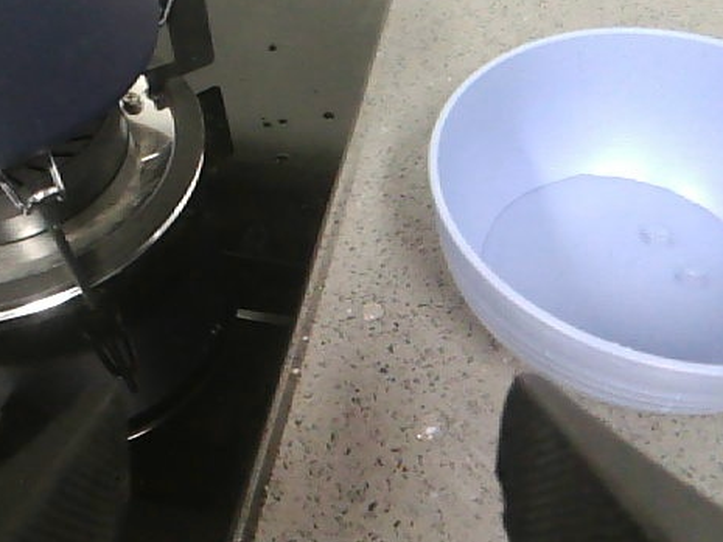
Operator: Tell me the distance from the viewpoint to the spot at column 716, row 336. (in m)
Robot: 0.278 metres
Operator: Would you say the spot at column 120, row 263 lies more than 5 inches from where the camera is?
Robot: Yes
